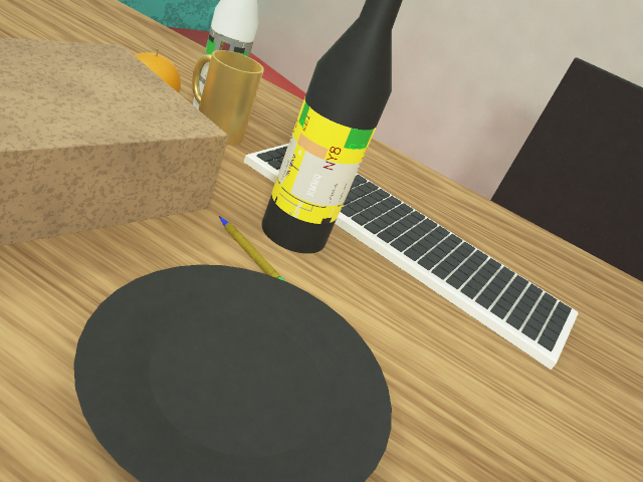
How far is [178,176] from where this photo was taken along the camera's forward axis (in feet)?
1.81

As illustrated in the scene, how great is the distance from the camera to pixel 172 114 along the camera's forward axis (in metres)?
0.56

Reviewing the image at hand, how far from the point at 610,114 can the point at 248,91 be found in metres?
1.33

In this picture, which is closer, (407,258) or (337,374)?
(337,374)

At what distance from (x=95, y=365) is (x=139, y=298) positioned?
0.249ft

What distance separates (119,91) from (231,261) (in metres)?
0.20

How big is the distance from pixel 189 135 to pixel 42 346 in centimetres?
23.4

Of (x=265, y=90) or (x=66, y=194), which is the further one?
(x=265, y=90)

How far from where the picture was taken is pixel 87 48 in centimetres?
62.1

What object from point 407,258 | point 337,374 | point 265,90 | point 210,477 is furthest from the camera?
point 265,90

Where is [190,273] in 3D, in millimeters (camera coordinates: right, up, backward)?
(-114, -28, -493)

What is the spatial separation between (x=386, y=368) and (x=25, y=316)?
0.29 metres

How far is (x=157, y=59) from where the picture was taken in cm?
72.5

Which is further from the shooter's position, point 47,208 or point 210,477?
point 47,208

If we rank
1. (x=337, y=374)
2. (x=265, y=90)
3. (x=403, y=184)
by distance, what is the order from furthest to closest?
(x=265, y=90) > (x=403, y=184) > (x=337, y=374)

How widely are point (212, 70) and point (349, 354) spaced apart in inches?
16.35

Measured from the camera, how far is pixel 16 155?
424 millimetres

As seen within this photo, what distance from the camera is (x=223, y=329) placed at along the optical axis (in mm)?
467

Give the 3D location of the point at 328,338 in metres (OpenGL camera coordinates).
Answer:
(0.006, -0.085, -0.492)

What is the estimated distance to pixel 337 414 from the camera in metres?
0.43

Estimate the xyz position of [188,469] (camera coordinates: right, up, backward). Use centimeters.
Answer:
(-8.2, -14.1, -34.9)

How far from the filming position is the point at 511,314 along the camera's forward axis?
2.028 feet

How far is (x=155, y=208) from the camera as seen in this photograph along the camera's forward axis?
0.56 meters
